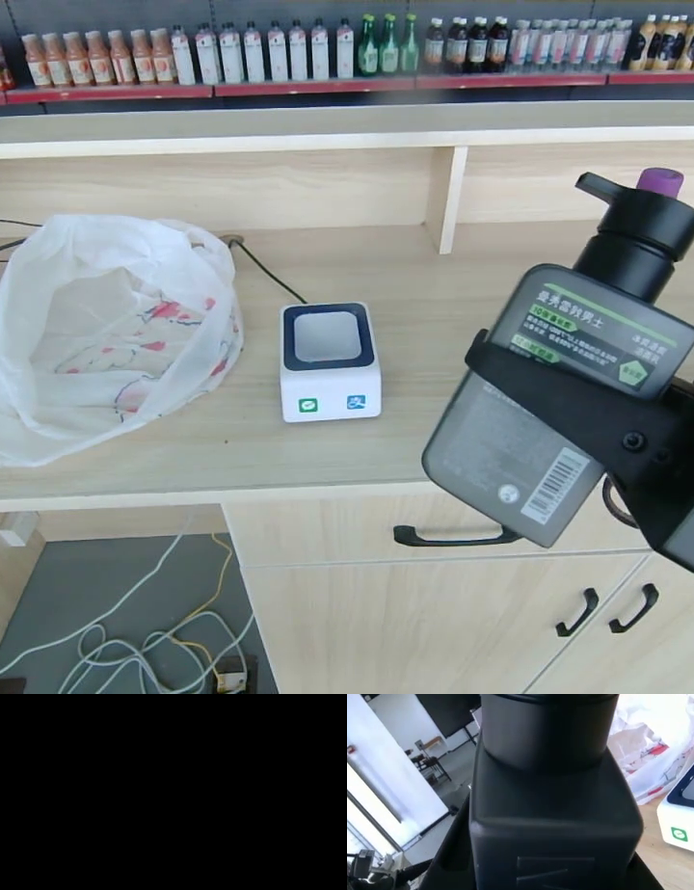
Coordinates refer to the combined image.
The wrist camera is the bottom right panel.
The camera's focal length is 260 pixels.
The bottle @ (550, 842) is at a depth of 0.06 meters.
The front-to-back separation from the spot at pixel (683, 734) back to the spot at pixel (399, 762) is 2.67 meters.
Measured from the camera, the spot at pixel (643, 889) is 0.08 meters away.
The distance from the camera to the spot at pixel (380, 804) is 3.08 meters.
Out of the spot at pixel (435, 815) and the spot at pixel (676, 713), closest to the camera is the spot at pixel (676, 713).
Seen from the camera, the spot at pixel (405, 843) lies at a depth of 3.24 meters.
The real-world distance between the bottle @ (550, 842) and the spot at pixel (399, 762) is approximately 3.42 meters.
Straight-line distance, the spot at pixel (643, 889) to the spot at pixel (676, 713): 0.54 meters.
